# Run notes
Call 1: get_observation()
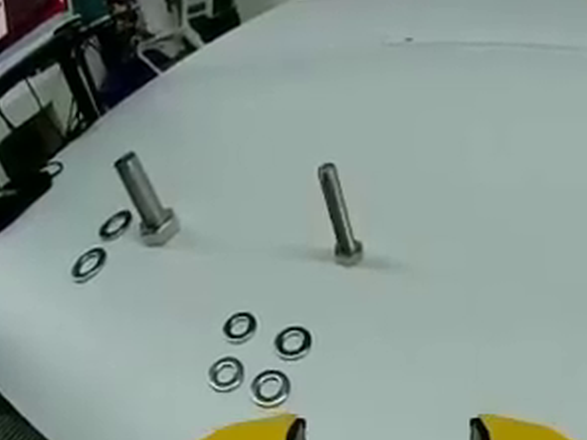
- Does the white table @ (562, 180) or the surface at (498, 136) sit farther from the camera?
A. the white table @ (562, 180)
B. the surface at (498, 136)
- B.
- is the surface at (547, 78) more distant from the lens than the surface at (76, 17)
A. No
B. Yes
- A.
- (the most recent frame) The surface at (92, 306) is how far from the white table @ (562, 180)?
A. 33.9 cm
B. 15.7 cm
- A.
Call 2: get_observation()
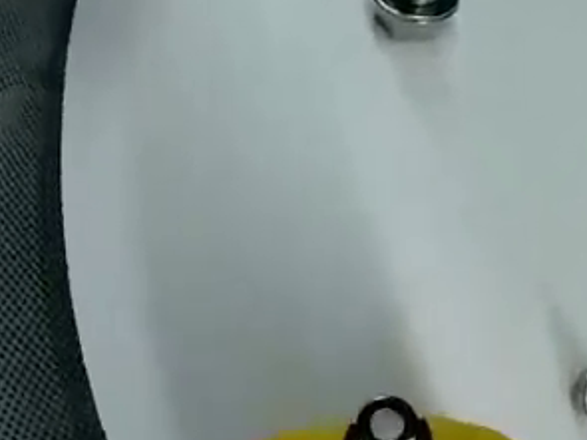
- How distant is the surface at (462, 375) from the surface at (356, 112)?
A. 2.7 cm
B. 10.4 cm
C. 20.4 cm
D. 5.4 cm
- B.
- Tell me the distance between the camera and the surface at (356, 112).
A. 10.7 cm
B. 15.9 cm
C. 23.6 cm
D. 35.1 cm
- B.
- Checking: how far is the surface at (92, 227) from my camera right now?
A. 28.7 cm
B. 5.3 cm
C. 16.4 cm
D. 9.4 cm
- C.
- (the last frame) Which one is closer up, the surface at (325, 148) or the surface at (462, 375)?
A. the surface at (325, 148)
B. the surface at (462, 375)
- B.
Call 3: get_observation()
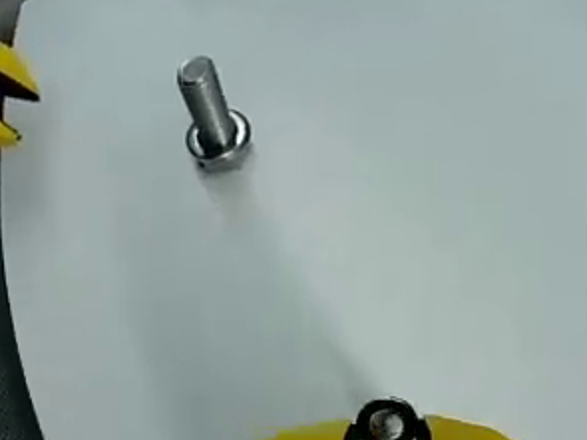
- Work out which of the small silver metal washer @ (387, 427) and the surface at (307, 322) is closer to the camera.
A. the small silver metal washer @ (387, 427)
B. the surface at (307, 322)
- A.
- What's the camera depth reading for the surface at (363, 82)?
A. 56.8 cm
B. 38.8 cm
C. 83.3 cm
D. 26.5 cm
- D.
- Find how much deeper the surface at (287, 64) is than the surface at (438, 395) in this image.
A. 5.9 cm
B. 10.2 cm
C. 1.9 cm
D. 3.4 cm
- B.
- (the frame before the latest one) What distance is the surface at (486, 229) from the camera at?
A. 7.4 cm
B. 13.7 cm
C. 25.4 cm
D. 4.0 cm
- B.
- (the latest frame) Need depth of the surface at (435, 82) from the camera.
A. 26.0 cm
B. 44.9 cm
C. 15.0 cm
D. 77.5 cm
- A.
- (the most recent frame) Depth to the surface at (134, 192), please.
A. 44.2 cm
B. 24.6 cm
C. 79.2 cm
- B.
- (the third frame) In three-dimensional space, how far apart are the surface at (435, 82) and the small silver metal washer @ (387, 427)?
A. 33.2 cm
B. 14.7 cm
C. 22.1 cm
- C.
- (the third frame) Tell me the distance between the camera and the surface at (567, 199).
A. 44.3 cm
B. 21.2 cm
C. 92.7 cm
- B.
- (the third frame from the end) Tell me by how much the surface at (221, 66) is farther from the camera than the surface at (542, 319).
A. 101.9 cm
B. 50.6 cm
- B.
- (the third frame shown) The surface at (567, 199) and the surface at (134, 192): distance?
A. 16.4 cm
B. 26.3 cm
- B.
